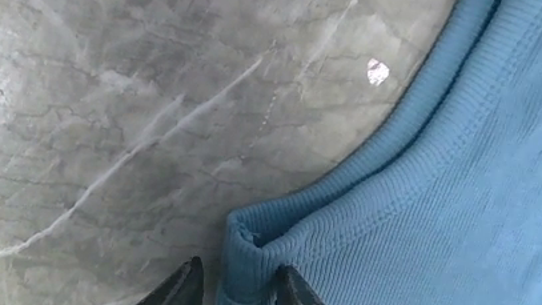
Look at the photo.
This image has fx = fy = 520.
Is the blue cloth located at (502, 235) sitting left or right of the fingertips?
Right, I think.
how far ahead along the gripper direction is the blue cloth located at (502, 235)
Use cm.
Estimated 3.1 centimeters.
